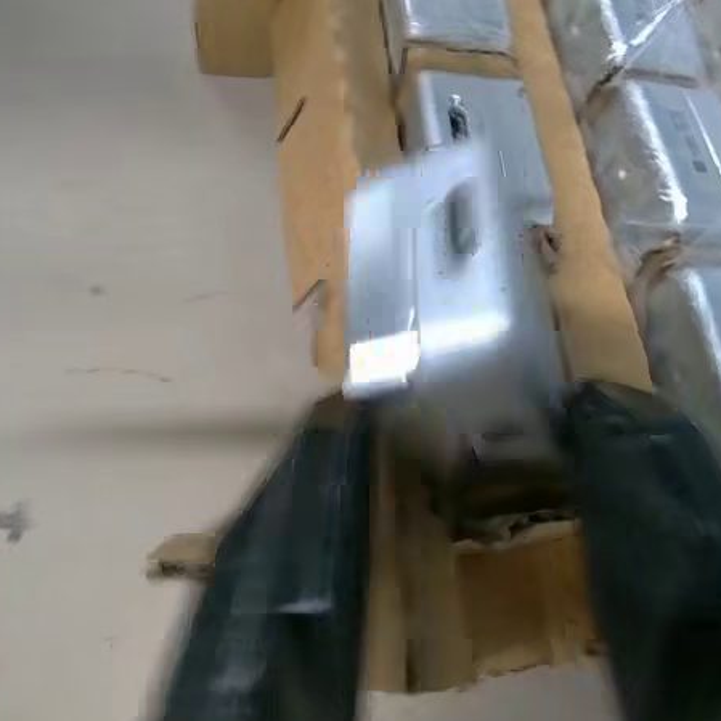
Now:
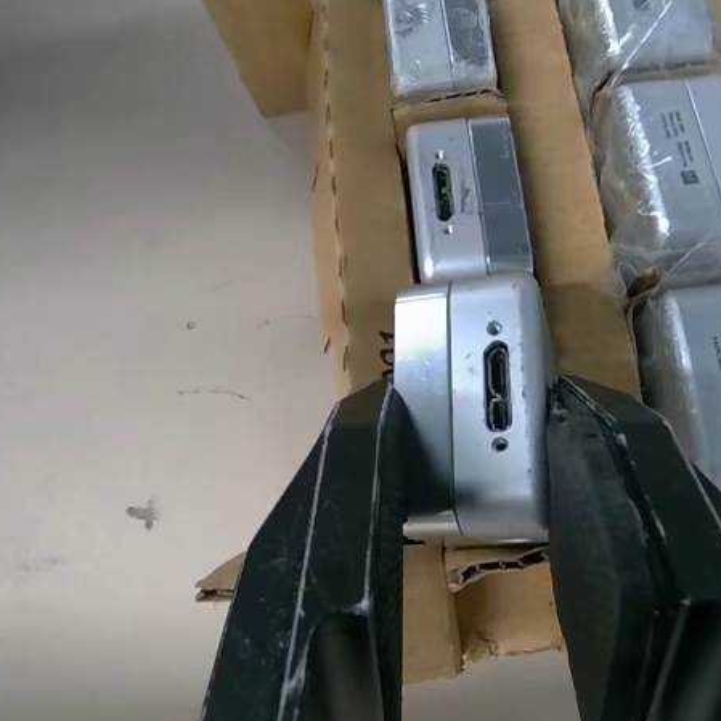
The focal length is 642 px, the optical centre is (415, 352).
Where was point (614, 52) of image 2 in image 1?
[619, 52]
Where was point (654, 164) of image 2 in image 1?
[668, 149]
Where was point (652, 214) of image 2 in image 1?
[670, 191]
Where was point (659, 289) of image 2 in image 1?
[680, 261]
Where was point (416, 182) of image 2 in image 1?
[429, 121]
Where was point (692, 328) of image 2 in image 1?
[716, 299]
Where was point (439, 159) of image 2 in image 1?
[454, 104]
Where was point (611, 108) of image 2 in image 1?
[616, 99]
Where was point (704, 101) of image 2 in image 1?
[700, 108]
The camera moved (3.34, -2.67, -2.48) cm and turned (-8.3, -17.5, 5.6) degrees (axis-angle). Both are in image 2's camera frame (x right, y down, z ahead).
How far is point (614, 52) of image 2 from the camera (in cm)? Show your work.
In image 1: (619, 52)
Lens distortion: small
Without the rotation = (619, 52) rotated by (8.3, 17.5, -5.6) degrees = (855, -171)
Shift in x = 855 - 614 = 241 px
Pixels from centre = 855 - 415 = 440 px
Depth = (focal length × move right - pixels from centre × move ahead) / shift = (642 × 3.34 - 440 × (-2.48)) / 241 = (2144.28 - (-1091.2)) / 241 = 3235.48 / 241 = 13.4 cm
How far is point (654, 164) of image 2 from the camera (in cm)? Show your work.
In image 1: (668, 149)
Lens distortion: small
Without the rotation = (668, 149) rotated by (8.3, 17.5, -5.6) degrees = (931, -56)
Shift in x = 931 - 654 = 277 px
Pixels from centre = 931 - 415 = 516 px
Depth = (focal length × move right - pixels from centre × move ahead) / shift = (642 × 3.34 - 516 × (-2.48)) / 277 = (2144.28 - (-1279.68)) / 277 = 3423.96 / 277 = 12.4 cm
